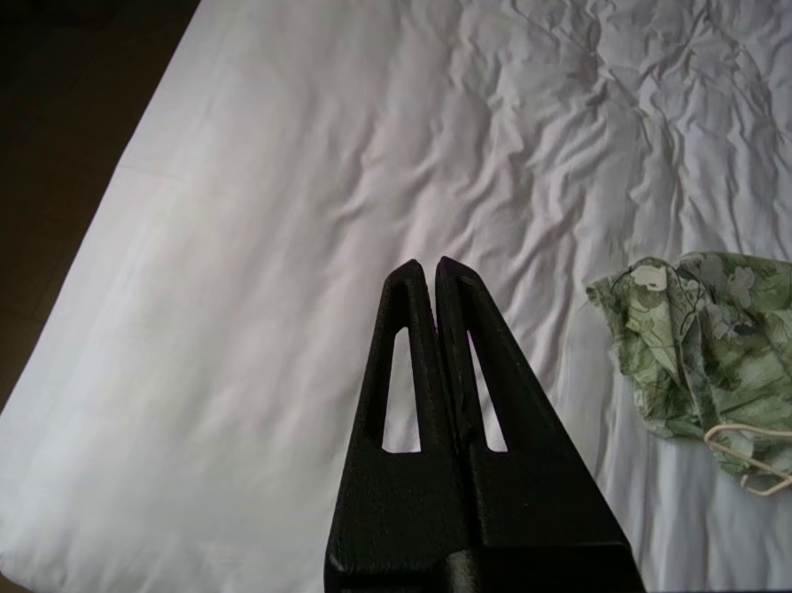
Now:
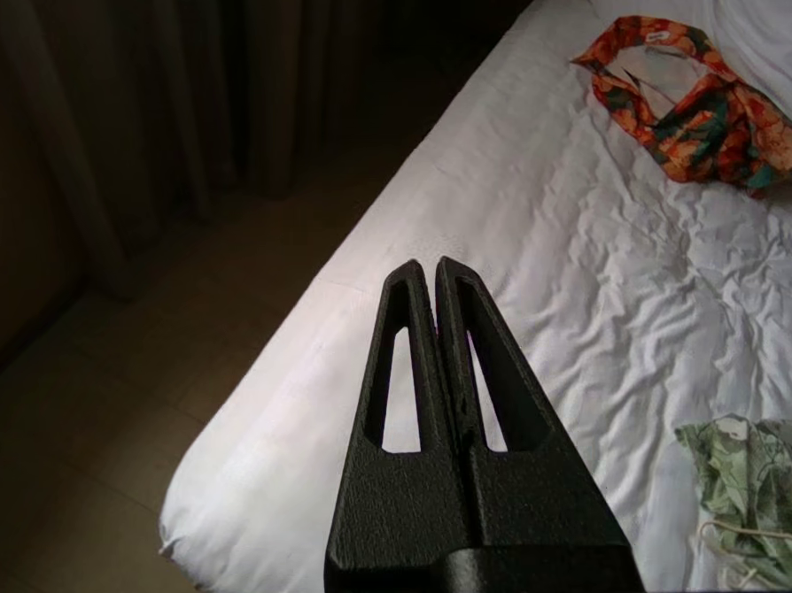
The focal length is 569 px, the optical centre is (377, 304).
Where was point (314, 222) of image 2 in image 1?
[154, 54]
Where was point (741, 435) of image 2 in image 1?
[659, 285]
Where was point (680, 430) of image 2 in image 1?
[592, 289]
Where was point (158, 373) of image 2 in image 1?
[3, 284]
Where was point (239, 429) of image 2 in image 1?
[41, 409]
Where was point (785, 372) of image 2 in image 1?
[708, 190]
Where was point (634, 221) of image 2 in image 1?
[531, 14]
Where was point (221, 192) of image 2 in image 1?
[20, 31]
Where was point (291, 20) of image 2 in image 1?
out of view
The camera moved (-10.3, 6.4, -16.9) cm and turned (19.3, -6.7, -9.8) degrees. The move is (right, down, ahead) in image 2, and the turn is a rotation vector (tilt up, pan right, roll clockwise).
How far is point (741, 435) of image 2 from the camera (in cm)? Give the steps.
Match in image 1: (659, 285)
Lens distortion: small
Without the rotation = (659, 285) rotated by (-19.3, 6.7, 9.8) degrees = (751, 550)
Disparity in y = 550 − 435 = 115 px
Pixels from centre = 550 − 304 = 246 px
Depth = (focal length × move down − pixels from centre × move ahead) ÷ disparity = (569 × 6.4 − 246 × (-16.9)) ÷ 115 = (3641.6 − (-4157.4)) ÷ 115 = 7799 ÷ 115 = 67.8 cm
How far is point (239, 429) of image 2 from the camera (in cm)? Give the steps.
Match in image 1: (41, 409)
Lens distortion: small
Without the rotation = (41, 409) rotated by (-19.3, 6.7, 9.8) degrees = (66, 554)
Disparity in x = 66 − 239 = -173 px
Pixels from centre = 66 − 377 = -311 px
Depth = (focal length × move right − pixels from centre × move ahead) ÷ disparity = (569 × (-10.3) − (-311) × (-16.9)) ÷ (-173) = (-5860.7 − 5255.9) ÷ (-173) = -11116.6 ÷ (-173) = 64.3 cm
